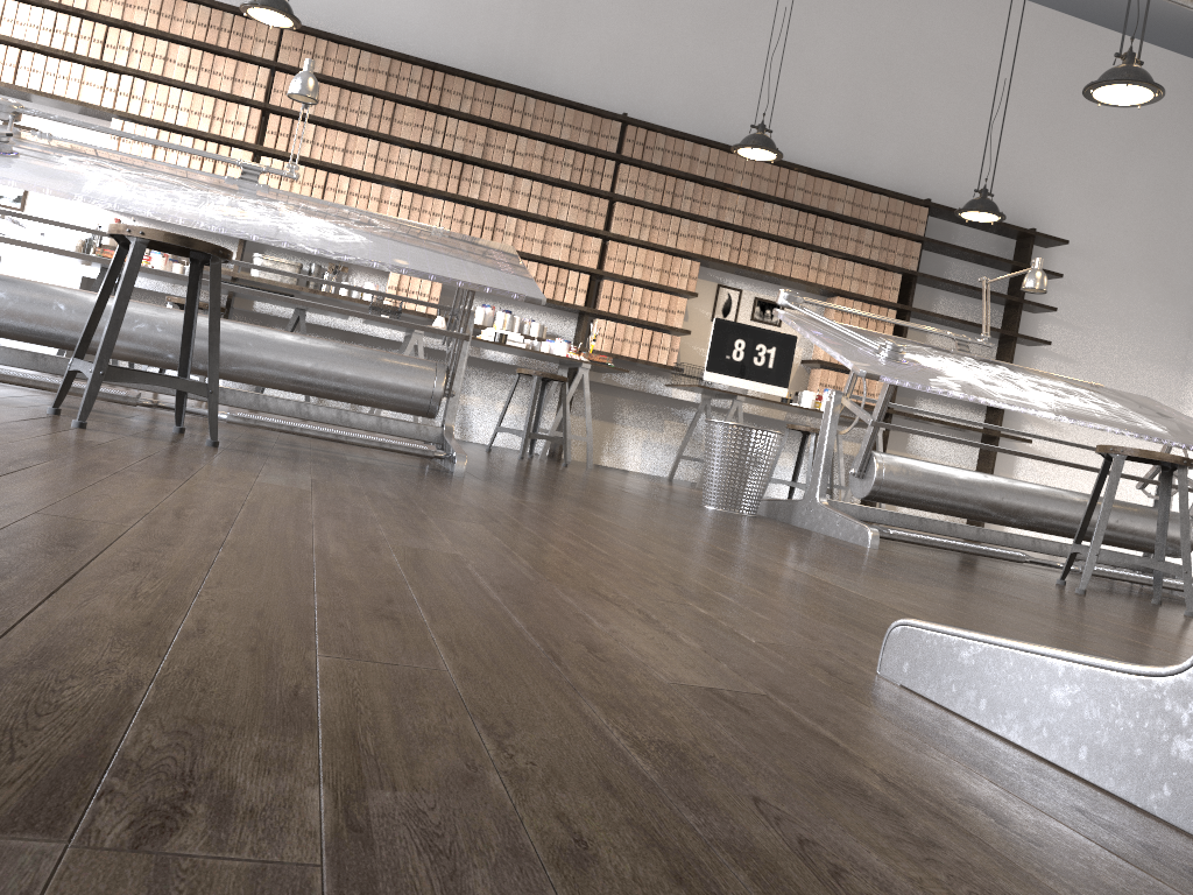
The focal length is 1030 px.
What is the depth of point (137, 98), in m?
6.411
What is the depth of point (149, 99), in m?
6.433
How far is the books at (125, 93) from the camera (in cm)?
642.1
